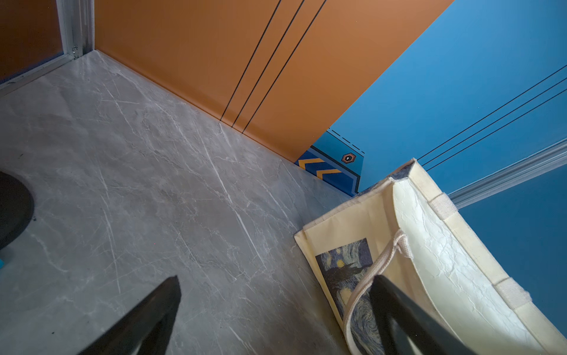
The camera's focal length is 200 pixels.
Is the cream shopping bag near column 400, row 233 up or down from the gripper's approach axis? down
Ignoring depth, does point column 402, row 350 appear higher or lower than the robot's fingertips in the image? Lower
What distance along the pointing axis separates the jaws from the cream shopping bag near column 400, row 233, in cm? 13.3
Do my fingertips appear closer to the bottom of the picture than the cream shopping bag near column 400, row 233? Yes
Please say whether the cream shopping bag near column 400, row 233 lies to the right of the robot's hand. Yes
